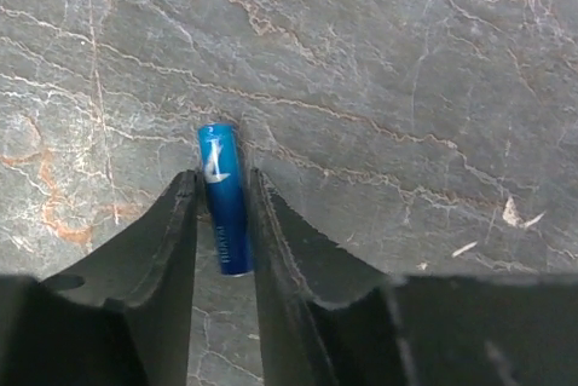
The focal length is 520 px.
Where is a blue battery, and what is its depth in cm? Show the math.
Position in the image: (218, 144)
Endpoints: (214, 123), (236, 273)
Apparent size = √((236 − 214)² + (273 − 123)²) = 152 px
Real size ≈ 4.3 cm
Depth = focal length × real size ÷ apparent size = 520 × 4.3 ÷ 152 = 14.7 cm
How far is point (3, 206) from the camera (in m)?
0.155
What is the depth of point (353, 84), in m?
0.156
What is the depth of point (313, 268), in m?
0.079
